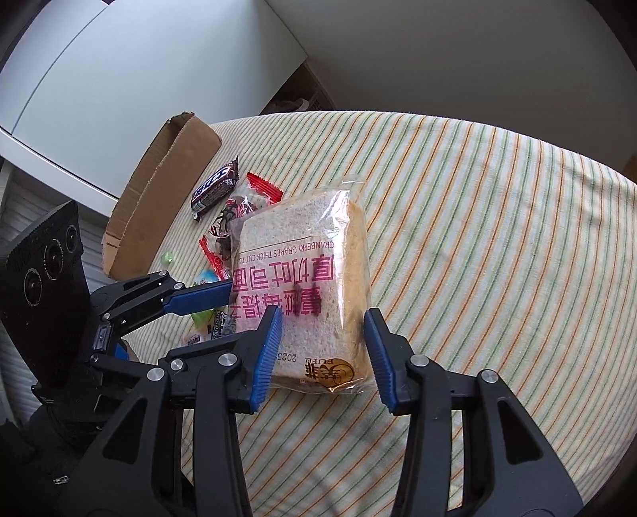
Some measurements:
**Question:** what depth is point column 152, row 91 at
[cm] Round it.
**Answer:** 33 centimeters

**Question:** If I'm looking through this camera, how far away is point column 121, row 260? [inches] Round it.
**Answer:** 10 inches

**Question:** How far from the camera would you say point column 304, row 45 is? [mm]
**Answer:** 522 millimeters

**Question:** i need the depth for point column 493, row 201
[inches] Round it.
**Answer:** 5 inches

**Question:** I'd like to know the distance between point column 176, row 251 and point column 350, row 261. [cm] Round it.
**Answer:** 24 centimeters

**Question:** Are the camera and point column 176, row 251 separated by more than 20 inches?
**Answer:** No

